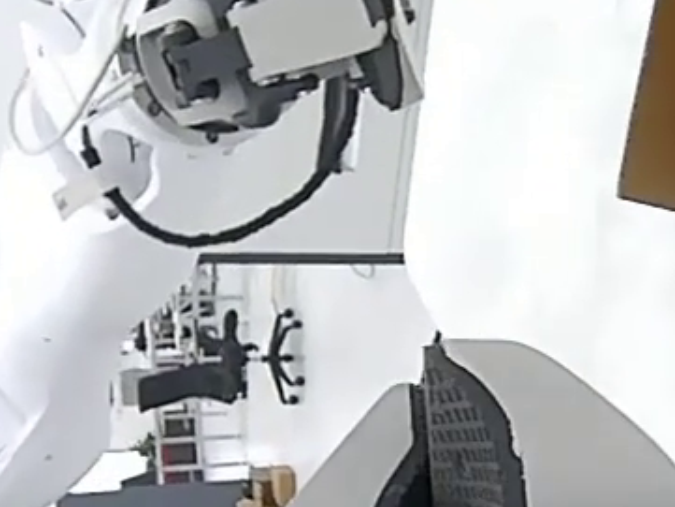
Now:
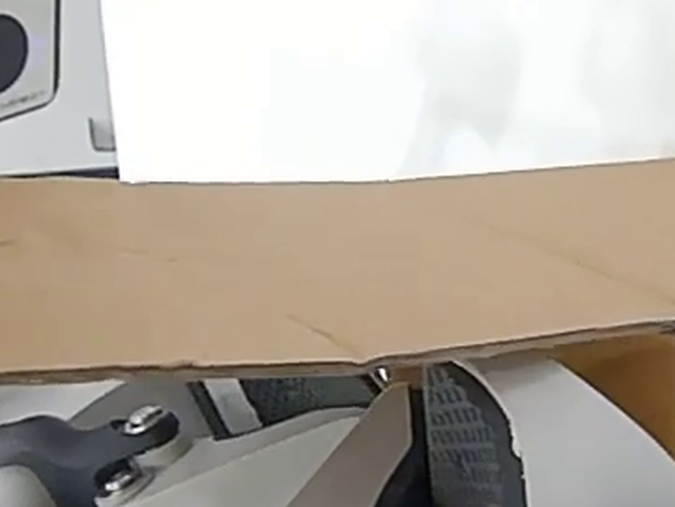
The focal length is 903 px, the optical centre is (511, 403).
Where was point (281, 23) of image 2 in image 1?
out of view
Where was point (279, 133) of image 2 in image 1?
out of view
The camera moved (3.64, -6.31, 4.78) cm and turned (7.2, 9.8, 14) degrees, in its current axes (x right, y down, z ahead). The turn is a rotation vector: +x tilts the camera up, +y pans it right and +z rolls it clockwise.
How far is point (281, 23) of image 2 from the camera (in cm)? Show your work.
In image 1: out of view, so can't triangulate
Depth by eye ~ 36.7 cm
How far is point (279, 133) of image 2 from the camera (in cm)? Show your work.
In image 1: out of view, so can't triangulate
Depth by eye ~ 39.0 cm
